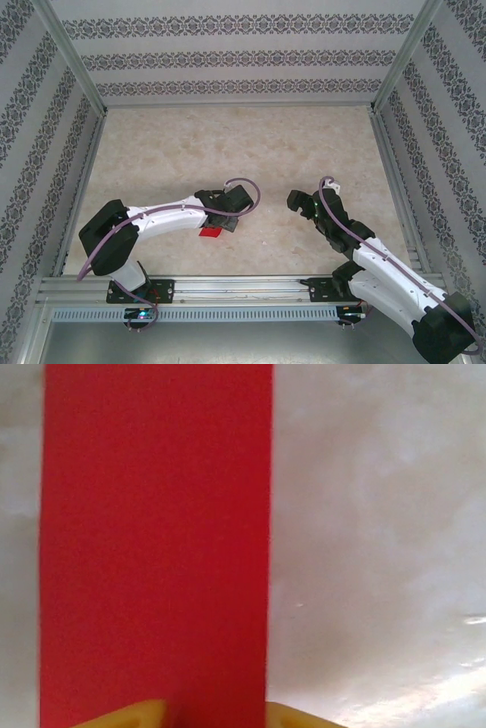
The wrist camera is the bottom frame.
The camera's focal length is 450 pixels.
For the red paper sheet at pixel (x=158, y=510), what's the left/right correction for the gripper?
12 mm left.
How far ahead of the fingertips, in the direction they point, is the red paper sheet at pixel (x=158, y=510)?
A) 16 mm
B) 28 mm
B) 28 mm
